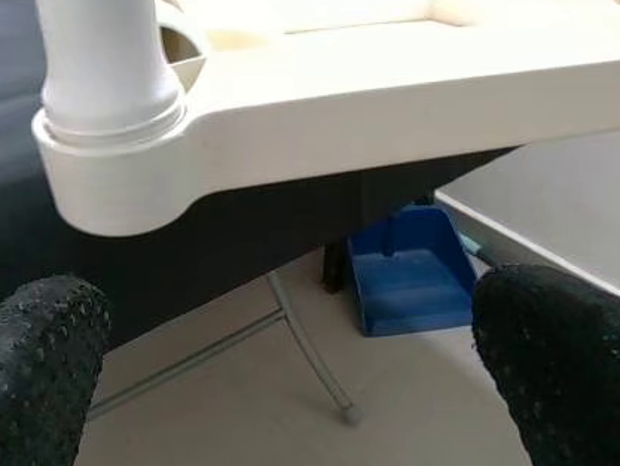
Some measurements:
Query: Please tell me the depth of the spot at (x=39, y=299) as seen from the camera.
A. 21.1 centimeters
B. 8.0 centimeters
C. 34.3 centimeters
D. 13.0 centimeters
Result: B
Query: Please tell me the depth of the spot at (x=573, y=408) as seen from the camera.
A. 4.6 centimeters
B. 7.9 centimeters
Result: B
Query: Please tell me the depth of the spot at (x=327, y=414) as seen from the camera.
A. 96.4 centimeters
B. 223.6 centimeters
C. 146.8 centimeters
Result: A
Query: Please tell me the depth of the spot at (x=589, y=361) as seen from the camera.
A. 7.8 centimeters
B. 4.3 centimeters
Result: A
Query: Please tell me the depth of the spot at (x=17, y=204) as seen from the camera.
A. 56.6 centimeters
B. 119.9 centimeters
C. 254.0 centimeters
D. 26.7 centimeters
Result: D
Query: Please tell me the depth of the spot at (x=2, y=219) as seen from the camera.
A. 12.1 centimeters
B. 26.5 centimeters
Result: B
